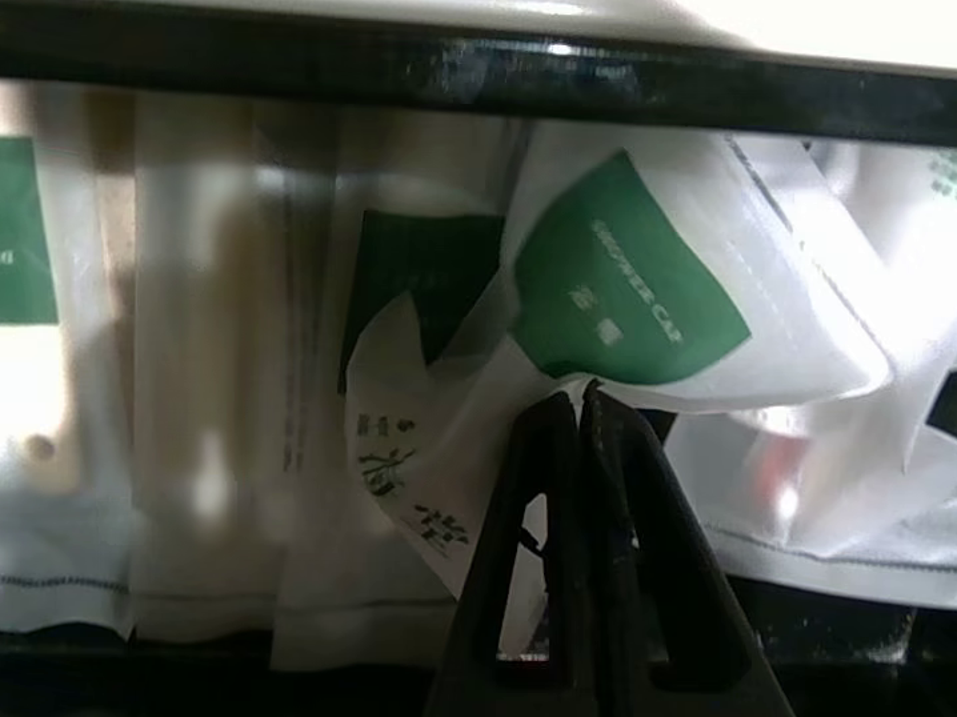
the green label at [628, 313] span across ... 27 mm
